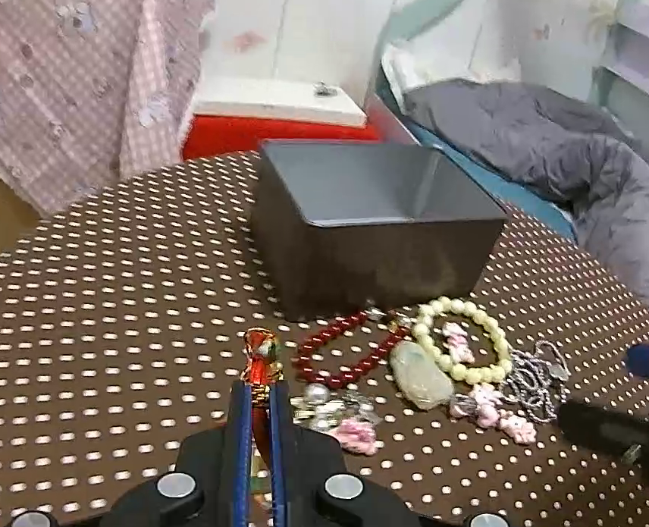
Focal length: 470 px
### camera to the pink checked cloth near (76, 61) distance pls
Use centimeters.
79.0 centimeters

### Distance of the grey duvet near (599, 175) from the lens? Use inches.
41.7 inches

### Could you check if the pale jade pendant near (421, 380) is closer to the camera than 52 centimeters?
yes

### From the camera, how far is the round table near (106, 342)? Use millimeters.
223 millimeters

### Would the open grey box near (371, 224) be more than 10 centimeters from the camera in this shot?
yes

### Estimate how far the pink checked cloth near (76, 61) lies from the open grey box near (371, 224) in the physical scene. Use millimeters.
851 millimeters

